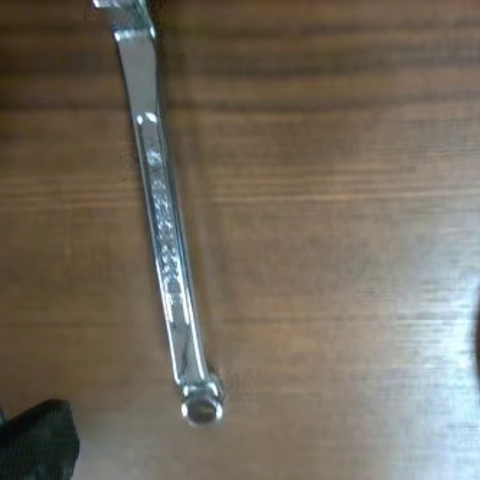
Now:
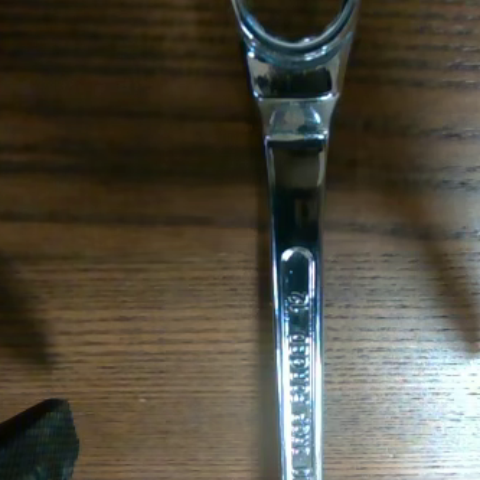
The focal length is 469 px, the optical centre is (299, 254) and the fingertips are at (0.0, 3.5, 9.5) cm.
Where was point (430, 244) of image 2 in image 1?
[247, 113]
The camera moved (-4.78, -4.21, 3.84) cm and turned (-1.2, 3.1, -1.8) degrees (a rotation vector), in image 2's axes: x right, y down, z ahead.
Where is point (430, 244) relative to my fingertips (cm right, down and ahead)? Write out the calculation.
Same point in image 1: (247, 113)
Lens distortion: small
Without the rotation = (247, 113) rotated by (1.2, -3.1, 1.8) degrees = (225, 99)
Disparity in x = 225 − 430 = -205 px
Pixels from centre = 225 − 299 = -74 px
Depth = (focal length × move right − pixels from centre × move ahead) ÷ disparity = (469 × (-4.78) − (-74) × 3.84) ÷ (-205) = (-2241.82 − (-284.16)) ÷ (-205) = -1957.66 ÷ (-205) = 9.5 cm
Right of the camera = (x − centre x) × depth ÷ focal length = (430 − 299) × 9.5 ÷ 469 = 2.7 cm
Down from the camera = (y − centre y) × depth ÷ focal length = (244 − 254) × 9.5 ÷ 469 = -0.2 cm
From the fingertips = (right, down, depth) − fingertips = (2.7, -0.2, 9.5) − (0.0, 3.5, 9.5) = (2.7, -3.7, 0.0) cm
Would closing now pinch that exact spot? no
